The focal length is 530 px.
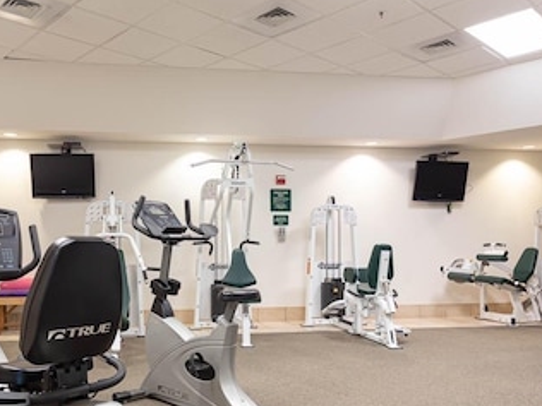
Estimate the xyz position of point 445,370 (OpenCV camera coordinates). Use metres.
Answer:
(1.54, 1.54, 5.02)

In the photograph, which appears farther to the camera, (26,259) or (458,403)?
(26,259)

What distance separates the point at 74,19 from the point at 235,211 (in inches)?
137

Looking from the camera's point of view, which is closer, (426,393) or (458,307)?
(426,393)

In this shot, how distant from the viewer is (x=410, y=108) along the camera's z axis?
743 centimetres

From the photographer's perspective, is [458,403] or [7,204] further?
[7,204]

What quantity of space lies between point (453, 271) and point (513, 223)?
1.62 meters

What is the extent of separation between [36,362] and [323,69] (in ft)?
18.5

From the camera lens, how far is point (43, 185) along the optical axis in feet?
20.9

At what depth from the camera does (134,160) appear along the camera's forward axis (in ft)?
22.8

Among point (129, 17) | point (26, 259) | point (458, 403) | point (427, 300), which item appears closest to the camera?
point (458, 403)

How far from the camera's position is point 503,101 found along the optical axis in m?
7.09

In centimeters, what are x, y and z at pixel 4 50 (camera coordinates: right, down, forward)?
(-282, -162, 527)

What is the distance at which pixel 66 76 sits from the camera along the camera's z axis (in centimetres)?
583

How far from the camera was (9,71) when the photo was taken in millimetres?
5589

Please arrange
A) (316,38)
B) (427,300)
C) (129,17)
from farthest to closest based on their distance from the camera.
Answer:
(427,300), (316,38), (129,17)

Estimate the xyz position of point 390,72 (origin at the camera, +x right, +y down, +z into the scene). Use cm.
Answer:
(141, -159, 698)

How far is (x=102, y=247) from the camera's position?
1.87 meters

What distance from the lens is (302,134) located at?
711 cm

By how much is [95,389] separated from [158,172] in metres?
5.34

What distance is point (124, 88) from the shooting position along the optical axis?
6.10 metres

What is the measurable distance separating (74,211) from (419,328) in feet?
15.8

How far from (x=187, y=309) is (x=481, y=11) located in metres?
4.75
